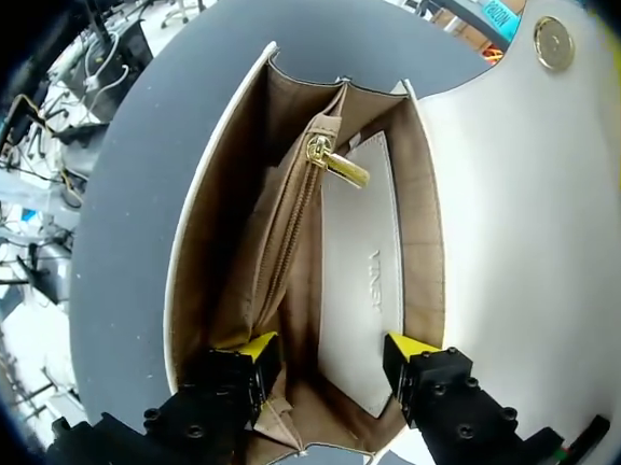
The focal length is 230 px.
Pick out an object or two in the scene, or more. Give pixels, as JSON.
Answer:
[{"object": "white inner pocket", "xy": [363, 283]}]

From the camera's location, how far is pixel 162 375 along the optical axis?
5.89 inches

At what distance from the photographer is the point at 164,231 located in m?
0.170

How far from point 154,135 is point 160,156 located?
1.21 inches

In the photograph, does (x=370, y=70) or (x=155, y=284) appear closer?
(x=155, y=284)

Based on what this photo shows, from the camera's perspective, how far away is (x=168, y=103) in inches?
7.21

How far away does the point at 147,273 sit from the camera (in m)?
0.162

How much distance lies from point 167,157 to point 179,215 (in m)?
0.061

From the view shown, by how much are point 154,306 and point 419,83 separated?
1.308ft

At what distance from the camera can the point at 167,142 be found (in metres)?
0.179

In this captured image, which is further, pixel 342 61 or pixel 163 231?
pixel 342 61

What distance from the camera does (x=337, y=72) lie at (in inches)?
8.55

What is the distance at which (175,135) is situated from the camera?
0.594ft

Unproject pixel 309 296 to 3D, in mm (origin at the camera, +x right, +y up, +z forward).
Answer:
(-1, -43, 151)

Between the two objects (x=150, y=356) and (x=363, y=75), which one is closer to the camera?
(x=150, y=356)

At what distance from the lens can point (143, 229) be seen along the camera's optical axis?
16.6cm

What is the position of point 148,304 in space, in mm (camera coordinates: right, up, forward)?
(-147, -59, 159)

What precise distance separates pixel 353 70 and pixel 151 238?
279 millimetres
